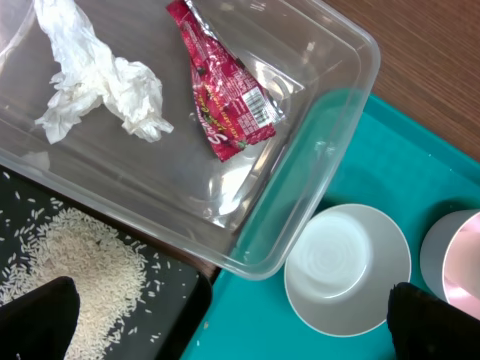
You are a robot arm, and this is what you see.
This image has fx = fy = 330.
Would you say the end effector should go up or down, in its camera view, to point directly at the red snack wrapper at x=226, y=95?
Up, in its own frame.

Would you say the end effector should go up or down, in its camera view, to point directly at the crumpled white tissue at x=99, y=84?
Up, in its own frame.

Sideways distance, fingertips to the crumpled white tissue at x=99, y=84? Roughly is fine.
10 cm to the left or so.

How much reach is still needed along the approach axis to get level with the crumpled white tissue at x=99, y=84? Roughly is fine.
About 18 cm along the axis.

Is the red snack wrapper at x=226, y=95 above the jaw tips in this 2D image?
Yes.

